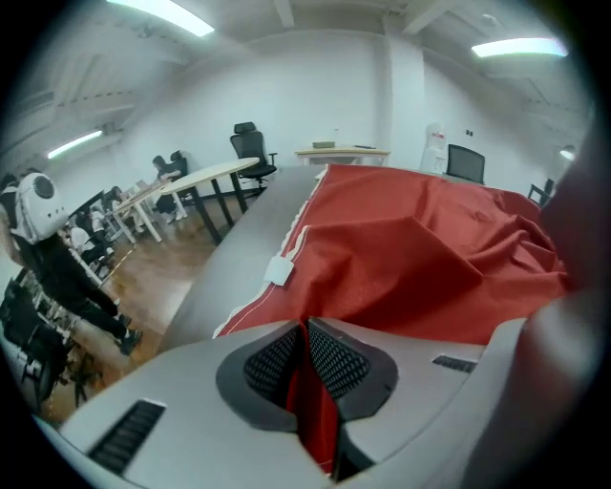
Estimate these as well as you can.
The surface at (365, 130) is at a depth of 180 centimetres.
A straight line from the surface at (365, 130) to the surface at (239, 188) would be 205 centimetres long.
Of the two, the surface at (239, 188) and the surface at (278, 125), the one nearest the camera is the surface at (239, 188).
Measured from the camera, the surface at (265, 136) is 196 centimetres away.
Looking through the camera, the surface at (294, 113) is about 171 centimetres away.
